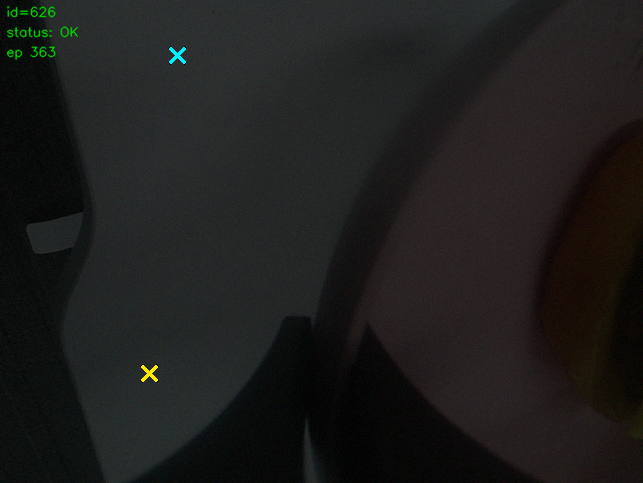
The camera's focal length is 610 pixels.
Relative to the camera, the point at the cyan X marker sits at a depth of 20.3 centimeters.
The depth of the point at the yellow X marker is 25.1 centimeters.
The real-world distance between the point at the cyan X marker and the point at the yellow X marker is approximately 12.7 centimeters.
